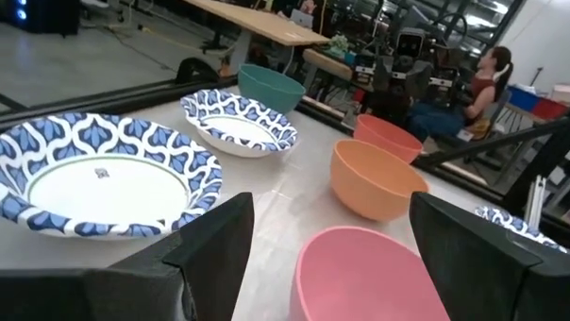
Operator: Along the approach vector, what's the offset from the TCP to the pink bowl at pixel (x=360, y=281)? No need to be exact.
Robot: 12 centimetres more.
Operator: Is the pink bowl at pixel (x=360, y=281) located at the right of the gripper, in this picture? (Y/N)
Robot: Y
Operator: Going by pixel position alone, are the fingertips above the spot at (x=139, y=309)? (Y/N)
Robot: Y.
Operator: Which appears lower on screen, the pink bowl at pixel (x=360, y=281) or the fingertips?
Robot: The pink bowl at pixel (x=360, y=281) is lower in the picture.
